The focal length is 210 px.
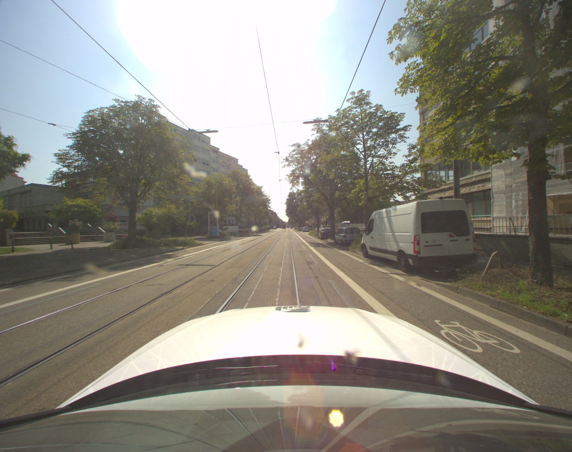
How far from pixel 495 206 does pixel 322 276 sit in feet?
62.3

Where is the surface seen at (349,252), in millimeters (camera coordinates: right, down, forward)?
(3857, 1760, 13876)

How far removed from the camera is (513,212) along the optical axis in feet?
51.7

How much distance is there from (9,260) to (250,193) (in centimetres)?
3679

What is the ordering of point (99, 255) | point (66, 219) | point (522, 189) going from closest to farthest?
point (99, 255), point (522, 189), point (66, 219)

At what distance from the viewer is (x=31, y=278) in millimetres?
6870

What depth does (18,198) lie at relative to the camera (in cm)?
3756

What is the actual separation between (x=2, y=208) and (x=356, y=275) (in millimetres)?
36049

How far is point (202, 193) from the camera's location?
3343cm

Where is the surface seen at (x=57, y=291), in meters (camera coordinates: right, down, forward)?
(-5.84, 1.66, 5.37)

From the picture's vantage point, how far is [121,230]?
28784 mm

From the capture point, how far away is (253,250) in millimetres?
14382

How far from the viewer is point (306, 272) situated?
7136 mm

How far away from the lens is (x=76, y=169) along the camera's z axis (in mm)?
14878

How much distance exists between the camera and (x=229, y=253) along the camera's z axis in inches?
510

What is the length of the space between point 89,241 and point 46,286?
69.0ft

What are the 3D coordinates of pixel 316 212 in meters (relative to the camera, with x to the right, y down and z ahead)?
(4.65, -2.20, 37.99)

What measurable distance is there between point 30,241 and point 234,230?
23913 mm

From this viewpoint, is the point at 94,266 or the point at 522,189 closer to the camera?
the point at 94,266

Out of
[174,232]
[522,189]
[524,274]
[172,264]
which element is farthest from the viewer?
[174,232]

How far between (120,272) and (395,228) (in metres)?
10.2

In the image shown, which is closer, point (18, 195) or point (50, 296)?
point (50, 296)

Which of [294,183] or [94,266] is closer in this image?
[94,266]
